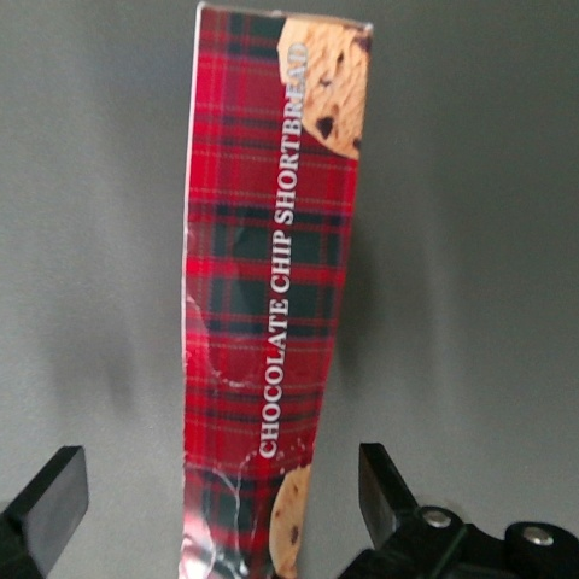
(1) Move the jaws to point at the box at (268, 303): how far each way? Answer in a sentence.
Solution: 1.5 centimeters to the right and 6.0 centimeters up should do it.
